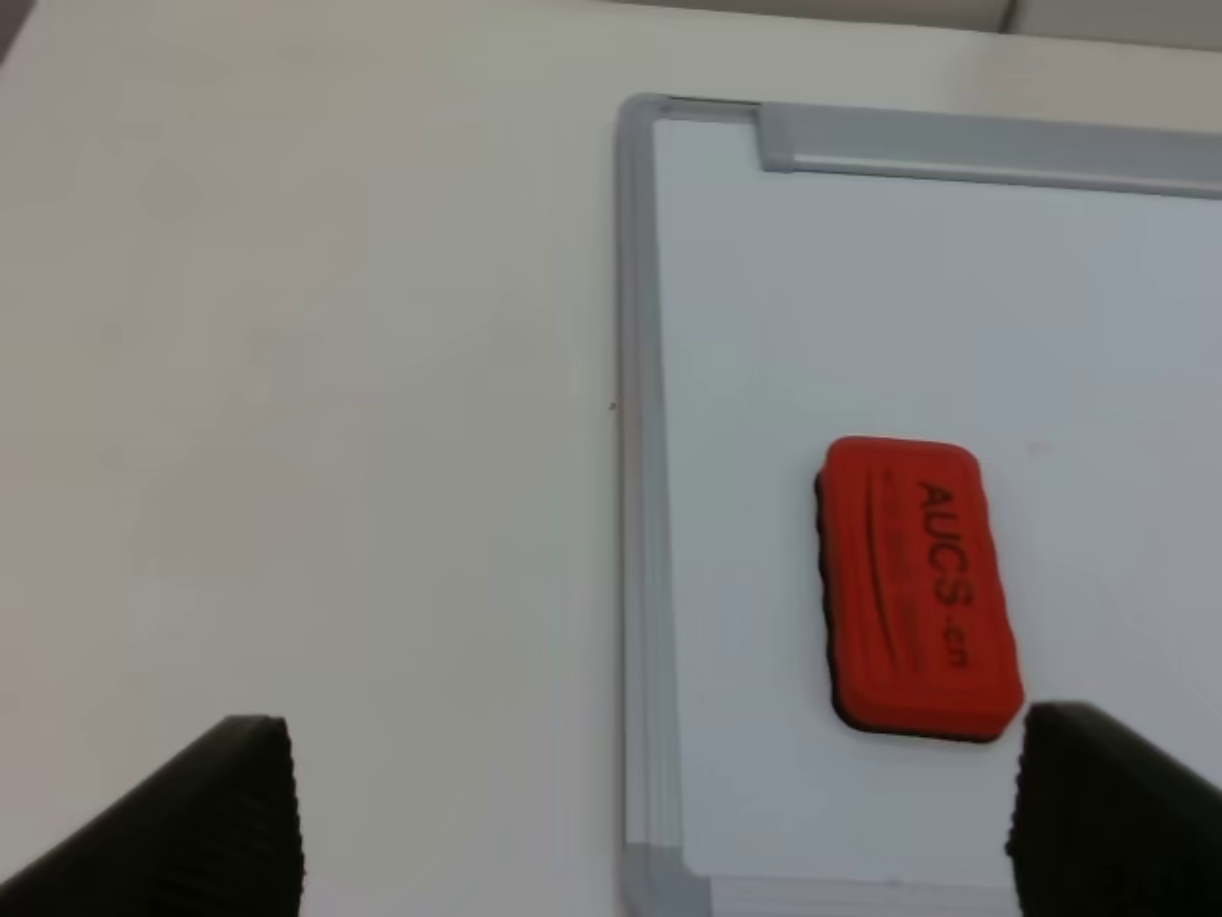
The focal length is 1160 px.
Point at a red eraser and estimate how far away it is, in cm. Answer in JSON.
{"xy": [923, 658], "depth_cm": 37.7}
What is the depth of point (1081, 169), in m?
0.567
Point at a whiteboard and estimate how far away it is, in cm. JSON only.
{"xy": [1028, 325], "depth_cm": 49.9}
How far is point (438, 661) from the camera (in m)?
0.377
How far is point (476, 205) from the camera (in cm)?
52.3
